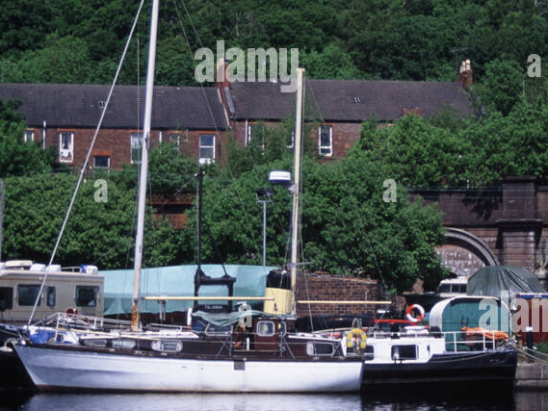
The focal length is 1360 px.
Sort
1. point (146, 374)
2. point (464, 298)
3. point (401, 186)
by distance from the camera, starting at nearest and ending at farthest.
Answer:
point (146, 374), point (464, 298), point (401, 186)

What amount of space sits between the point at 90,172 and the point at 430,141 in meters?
20.4

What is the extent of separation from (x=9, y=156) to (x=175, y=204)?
9089 millimetres

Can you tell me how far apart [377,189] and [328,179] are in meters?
2.31

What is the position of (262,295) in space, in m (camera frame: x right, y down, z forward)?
(-0.48, 3.74, 56.71)

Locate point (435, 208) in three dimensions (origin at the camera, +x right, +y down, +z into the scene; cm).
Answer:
(793, 13, 6703)

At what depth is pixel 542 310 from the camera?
58.0 metres

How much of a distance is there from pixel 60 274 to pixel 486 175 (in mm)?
31637

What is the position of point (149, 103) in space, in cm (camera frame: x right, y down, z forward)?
(-429, -352, 4673)

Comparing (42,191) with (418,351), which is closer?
(418,351)

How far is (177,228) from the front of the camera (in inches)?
2728

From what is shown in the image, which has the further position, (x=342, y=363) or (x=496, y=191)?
(x=496, y=191)

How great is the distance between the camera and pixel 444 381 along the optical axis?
44.3m

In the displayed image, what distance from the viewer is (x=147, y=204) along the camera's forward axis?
6661 cm

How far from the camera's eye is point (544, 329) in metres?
57.4

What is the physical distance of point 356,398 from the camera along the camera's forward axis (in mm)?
44218

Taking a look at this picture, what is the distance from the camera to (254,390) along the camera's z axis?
44.1 m

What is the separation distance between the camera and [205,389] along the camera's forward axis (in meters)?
43.6

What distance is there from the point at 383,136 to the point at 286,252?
1887 centimetres

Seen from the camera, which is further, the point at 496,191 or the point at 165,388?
the point at 496,191

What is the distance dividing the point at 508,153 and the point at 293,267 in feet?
91.9

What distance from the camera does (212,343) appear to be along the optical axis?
43.8 meters

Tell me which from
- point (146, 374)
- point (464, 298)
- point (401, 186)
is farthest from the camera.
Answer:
point (401, 186)
